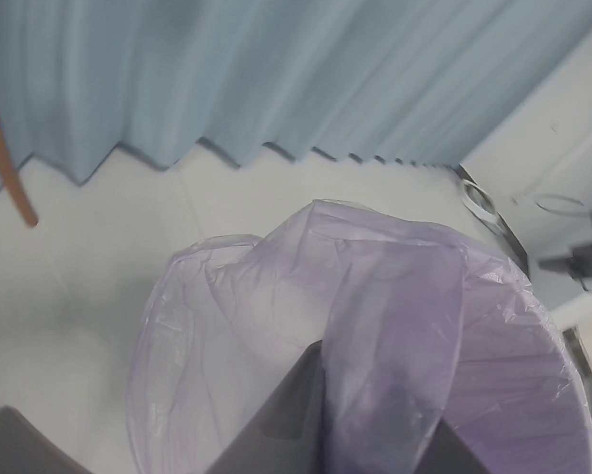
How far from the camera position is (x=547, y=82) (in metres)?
1.01

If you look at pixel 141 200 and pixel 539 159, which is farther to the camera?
pixel 539 159

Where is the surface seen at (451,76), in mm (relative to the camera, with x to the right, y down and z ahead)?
(566, -604, 700)

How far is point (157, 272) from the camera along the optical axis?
422 millimetres

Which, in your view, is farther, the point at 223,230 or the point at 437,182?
the point at 437,182

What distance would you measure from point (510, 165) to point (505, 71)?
1.03 m

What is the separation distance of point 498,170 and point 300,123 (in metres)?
1.89

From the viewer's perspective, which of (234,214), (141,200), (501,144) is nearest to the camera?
(141,200)

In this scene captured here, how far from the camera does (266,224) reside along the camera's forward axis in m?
0.61

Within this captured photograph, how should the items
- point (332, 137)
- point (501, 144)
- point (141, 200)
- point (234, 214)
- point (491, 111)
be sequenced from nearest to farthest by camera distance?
1. point (141, 200)
2. point (234, 214)
3. point (332, 137)
4. point (491, 111)
5. point (501, 144)

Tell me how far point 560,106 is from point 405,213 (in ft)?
5.41

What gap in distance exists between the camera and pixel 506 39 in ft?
1.86

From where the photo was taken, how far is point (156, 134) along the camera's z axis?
45.0 centimetres

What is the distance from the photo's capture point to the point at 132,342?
342 mm

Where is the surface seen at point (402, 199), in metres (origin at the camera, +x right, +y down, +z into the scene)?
(0.470, -0.163, 1.022)

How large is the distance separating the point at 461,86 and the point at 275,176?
87.1 cm

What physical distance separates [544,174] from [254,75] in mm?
2163

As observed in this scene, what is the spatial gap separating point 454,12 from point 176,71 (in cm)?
71.6

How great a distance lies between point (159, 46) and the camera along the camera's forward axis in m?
0.32

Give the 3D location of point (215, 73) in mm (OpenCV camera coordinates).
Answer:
(-167, -308, 420)

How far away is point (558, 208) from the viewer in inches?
49.24

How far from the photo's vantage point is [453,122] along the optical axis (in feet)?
3.44
